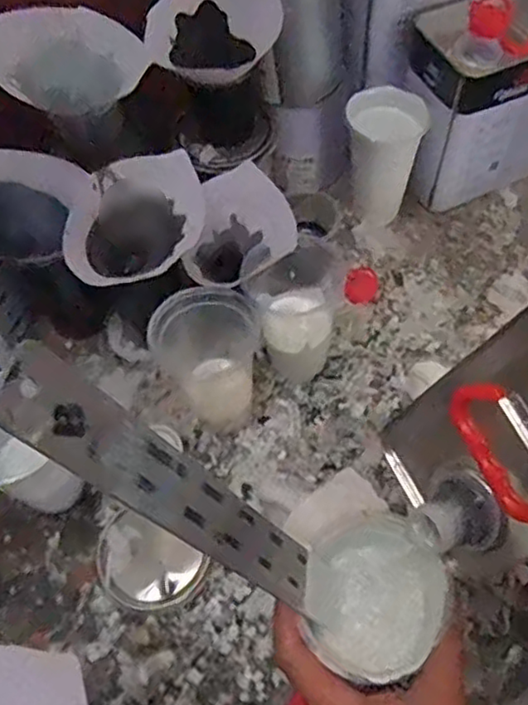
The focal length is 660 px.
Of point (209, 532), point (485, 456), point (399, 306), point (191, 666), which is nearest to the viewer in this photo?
point (209, 532)

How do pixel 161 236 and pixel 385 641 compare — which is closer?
pixel 385 641

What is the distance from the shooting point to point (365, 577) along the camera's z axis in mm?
390

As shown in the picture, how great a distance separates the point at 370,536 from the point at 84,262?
30.0 centimetres

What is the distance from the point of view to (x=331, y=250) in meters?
0.73

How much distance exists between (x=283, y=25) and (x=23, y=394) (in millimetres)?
485

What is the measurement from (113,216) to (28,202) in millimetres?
81

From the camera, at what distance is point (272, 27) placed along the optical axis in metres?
0.59

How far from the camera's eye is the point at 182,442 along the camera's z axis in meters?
0.62

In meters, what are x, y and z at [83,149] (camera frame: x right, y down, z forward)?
(-0.157, -0.177, 0.591)

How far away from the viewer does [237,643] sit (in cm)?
53.2

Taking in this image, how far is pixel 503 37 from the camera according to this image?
623 mm

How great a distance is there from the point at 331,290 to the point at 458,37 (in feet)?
0.91

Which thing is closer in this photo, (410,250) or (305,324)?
(305,324)

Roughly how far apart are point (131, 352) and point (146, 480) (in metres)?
0.42

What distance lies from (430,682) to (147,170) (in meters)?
0.44

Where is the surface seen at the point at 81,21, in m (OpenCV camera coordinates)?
(-0.154, -0.281, 0.572)

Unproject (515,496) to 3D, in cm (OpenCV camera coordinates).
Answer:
(13.2, 7.6, 33.8)

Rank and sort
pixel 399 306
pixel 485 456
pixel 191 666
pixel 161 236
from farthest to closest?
pixel 399 306
pixel 161 236
pixel 191 666
pixel 485 456

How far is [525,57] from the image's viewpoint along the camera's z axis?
625 mm

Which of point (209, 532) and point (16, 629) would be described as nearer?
point (209, 532)

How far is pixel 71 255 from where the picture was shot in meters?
0.51

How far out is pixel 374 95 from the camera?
672mm
